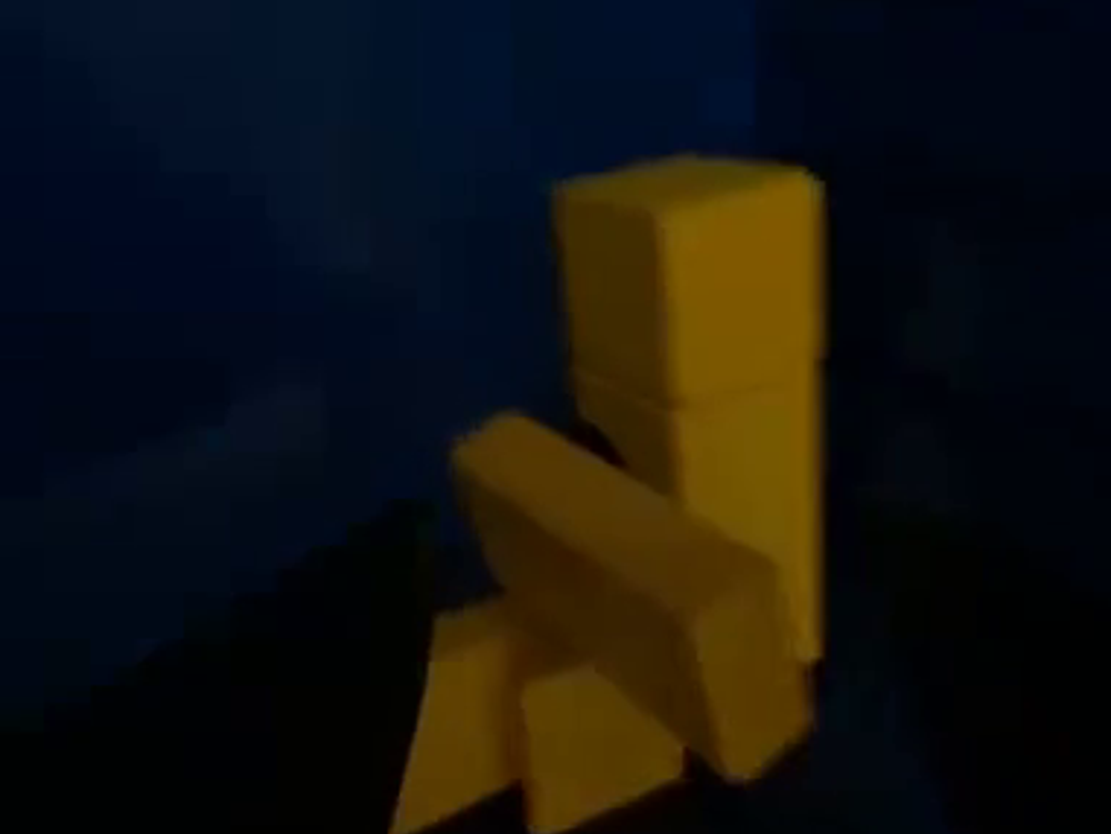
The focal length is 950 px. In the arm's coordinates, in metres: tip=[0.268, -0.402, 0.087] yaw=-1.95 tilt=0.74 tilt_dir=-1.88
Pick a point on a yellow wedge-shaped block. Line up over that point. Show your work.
Yellow wedge-shaped block: at (462, 768)
Spot straight below the gripper: (406, 415)
Offset right in the picture ~ -0.006 m (measured parallel to the ground, though from here the point appears right of the landing spot)
Offset up in the picture ~ -0.050 m
Picture right, in the arm's axes = (cos(yaw), sin(yaw)) = (cos(-1.95), sin(-1.95)) = (-0.370, -0.929)
Picture up, in the arm's axes = (-sin(yaw), cos(yaw)) = (0.929, -0.370)
Move = offset right * picture right + offset up * picture up = -0.006 * (-0.370, -0.929) + (-0.050) * (0.929, -0.370) = (-0.044, 0.024) m
New position = tip + move = (0.268, -0.402) + (-0.044, 0.024) = (0.224, -0.378) m
Distance to move = sqrt((-0.044)**2 + 0.024**2) = 0.050 m
Lined up before the move (within 0.02 m)? 0.050 >= 0.02, so no
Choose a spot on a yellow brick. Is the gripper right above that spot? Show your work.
Yellow brick: at (605, 753)
Spot straight below the gripper: (406, 415)
Offset right in the picture ~ 0.014 m
Offset up in the picture ~ -0.051 m
Picture right, in the arm's axes = (cos(yaw), sin(yaw)) = (cos(-1.95), sin(-1.95)) = (-0.370, -0.929)
Picture up, in the arm's axes = (-sin(yaw), cos(yaw)) = (0.929, -0.370)
Move = offset right * picture right + offset up * picture up = 0.014 * (-0.370, -0.929) + (-0.051) * (0.929, -0.370) = (-0.053, 0.006) m
New position = tip + move = (0.268, -0.402) + (-0.053, 0.006) = (0.215, -0.396) m
Distance to move = sqrt((-0.053)**2 + 0.006**2) = 0.053 m
Lined up (within 0.02 m)? 0.053 >= 0.02, so no
